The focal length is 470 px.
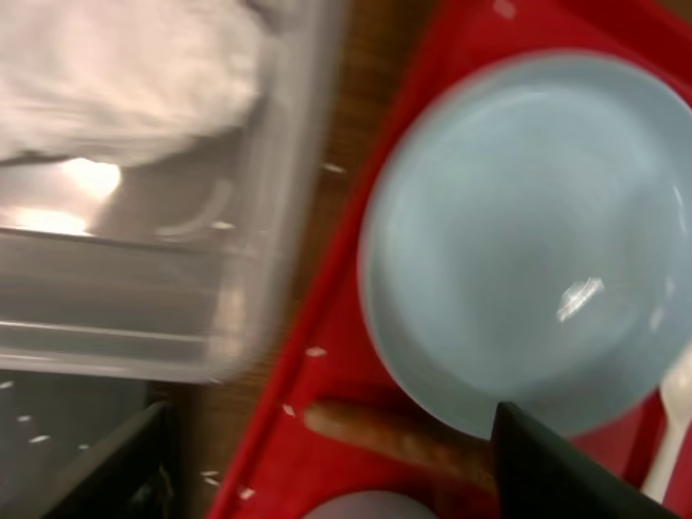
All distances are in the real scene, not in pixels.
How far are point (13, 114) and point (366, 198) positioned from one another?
0.459ft

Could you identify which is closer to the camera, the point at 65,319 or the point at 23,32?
the point at 23,32

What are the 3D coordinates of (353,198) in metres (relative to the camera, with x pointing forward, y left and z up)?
(0.220, -0.004, 0.029)

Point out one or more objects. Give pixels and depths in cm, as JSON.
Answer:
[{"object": "carrot", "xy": [397, 438], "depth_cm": 22.6}, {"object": "red tray", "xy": [312, 351], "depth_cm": 23.1}]

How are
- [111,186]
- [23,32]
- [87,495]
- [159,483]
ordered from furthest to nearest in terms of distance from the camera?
[111,186]
[23,32]
[159,483]
[87,495]

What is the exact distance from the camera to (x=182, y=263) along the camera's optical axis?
212 millimetres

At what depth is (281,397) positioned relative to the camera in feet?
0.766

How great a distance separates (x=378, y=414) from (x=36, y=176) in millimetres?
187

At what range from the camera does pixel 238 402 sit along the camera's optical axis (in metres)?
0.232

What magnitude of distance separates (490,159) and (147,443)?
0.194 meters

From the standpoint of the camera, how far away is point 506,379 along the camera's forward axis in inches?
9.68

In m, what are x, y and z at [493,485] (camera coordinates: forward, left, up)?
(0.231, -0.073, -0.112)

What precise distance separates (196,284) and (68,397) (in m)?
0.082

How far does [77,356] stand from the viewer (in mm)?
213

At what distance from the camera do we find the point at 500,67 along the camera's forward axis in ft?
0.680

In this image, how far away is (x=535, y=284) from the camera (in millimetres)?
241

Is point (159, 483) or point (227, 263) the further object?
point (227, 263)

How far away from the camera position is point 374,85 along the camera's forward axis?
211mm
